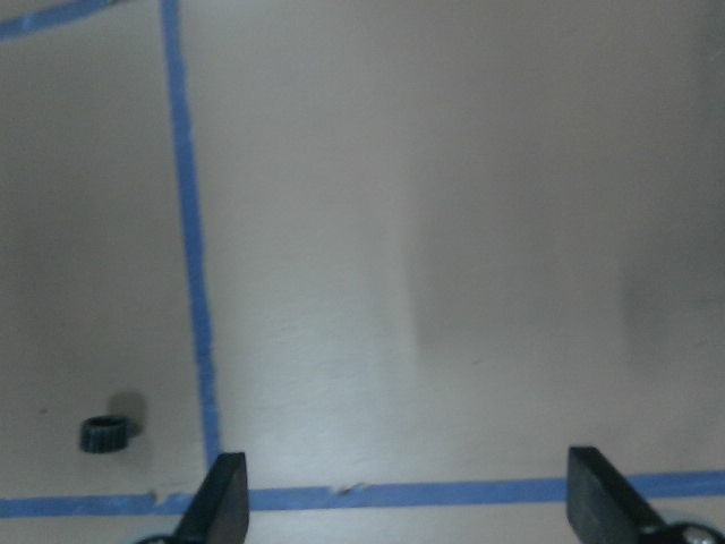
distance from camera to the surface at [416, 408] in m? Answer: 0.224 metres.
Let me know the depth of the surface at [420, 271]. Report lengths in m. Answer: 0.222 metres.
The surface at [74, 309] or the surface at [474, 179]: which one is farther away from the camera? Answer: The surface at [74, 309].
Depth reading at the surface at [386, 413] in m? Answer: 0.227 metres.
Distance of the surface at [595, 317] from the lens in m? Answer: 0.208 metres.
distance from camera to the surface at [289, 342] in m? Answer: 0.235 metres.
